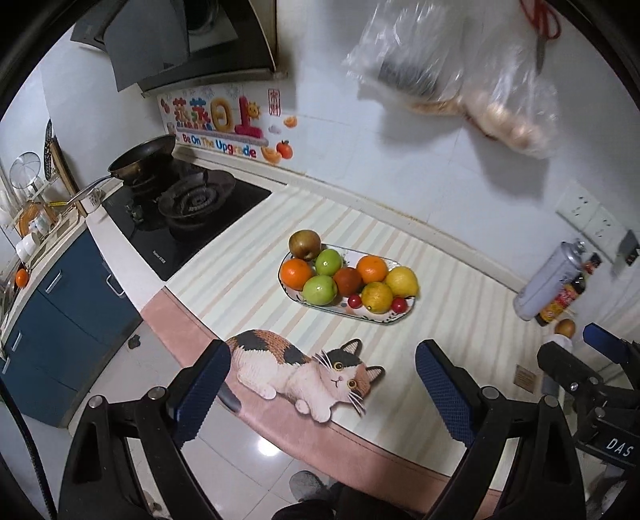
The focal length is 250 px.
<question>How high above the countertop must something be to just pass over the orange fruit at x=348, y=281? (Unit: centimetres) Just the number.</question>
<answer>5.8</answer>
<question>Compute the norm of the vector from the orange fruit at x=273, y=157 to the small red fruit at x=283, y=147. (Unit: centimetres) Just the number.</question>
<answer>6.1</answer>
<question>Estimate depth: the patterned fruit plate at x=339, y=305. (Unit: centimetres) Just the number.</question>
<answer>47.1</answer>
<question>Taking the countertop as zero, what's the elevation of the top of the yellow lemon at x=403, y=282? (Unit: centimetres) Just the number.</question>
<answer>7.0</answer>
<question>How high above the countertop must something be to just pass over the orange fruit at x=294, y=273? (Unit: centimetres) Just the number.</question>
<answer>6.1</answer>
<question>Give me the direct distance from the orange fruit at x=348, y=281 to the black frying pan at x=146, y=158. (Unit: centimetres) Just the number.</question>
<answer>81.0</answer>
